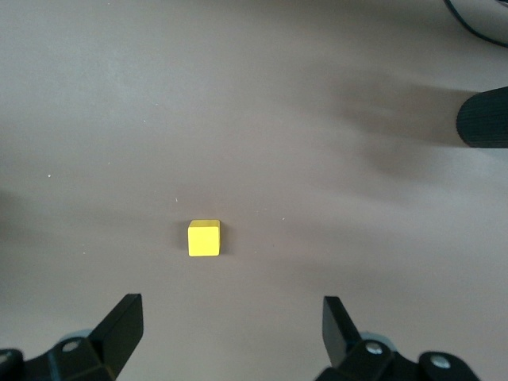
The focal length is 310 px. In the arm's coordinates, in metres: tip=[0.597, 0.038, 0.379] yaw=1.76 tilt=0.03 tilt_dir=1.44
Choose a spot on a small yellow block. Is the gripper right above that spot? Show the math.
Small yellow block: at (204, 239)
Going straight down, the gripper lands at: (242, 198)
Error right in the image ≈ -0.063 m
Error up in the image ≈ -0.058 m
Image right, in the arm's axes = (cos(yaw), sin(yaw)) = (cos(1.76), sin(1.76)) = (-0.188, 0.982)
Image up, in the arm's axes = (-sin(yaw), cos(yaw)) = (-0.982, -0.188)
Move = error right × image right + error up × image up = -0.063 × (-0.188, 0.982) + (-0.058) × (-0.982, -0.188) = (0.069, -0.051) m
New position = tip + move = (0.597, 0.038) + (0.069, -0.051) = (0.666, -0.013) m
Length of the move = √(0.069² + (-0.051)²) = 0.086 m
Lined up (within 0.02 m)? 0.086 ≥ 0.02, so no
